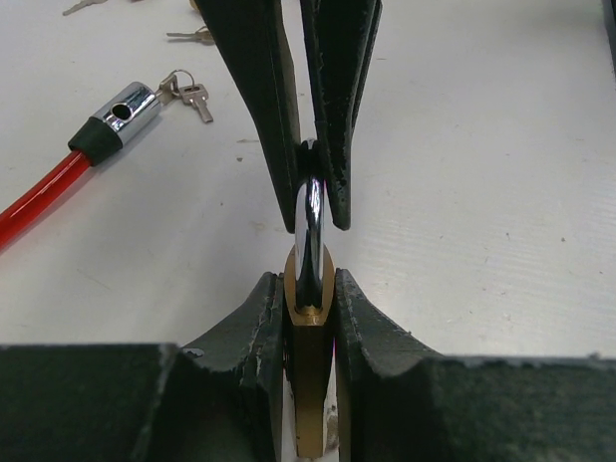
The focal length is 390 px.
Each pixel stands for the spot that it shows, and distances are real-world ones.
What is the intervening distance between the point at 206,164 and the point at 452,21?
0.241 metres

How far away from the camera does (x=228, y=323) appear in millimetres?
93

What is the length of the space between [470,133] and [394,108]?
5.4 centimetres

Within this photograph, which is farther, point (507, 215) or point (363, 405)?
point (507, 215)

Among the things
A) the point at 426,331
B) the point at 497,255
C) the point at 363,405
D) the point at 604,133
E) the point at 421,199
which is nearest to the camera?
the point at 363,405

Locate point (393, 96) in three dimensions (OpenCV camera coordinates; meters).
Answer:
(0.060, -0.095, 0.275)

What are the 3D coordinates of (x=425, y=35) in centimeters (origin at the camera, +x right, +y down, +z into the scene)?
(9.5, -15.9, 31.5)

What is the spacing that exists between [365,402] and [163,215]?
19.6cm

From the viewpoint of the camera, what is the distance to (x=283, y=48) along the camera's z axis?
0.092 metres

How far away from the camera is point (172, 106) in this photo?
27.6 centimetres

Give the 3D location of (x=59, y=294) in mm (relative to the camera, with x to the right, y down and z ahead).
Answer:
(-128, 32, 199)

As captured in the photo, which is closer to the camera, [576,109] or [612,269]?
[612,269]

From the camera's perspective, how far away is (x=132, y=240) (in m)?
0.216

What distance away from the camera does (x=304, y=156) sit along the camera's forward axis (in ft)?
0.363

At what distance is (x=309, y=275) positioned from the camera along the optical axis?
11.8cm

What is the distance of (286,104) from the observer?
0.097 m

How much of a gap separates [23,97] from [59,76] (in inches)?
1.19

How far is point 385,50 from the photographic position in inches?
12.00

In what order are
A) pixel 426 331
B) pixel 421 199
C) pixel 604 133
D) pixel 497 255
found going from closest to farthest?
pixel 426 331, pixel 497 255, pixel 421 199, pixel 604 133

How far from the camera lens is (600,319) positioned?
18.4cm

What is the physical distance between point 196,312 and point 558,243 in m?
0.193

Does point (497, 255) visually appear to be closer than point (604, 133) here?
Yes

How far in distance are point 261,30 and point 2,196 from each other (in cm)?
23.2
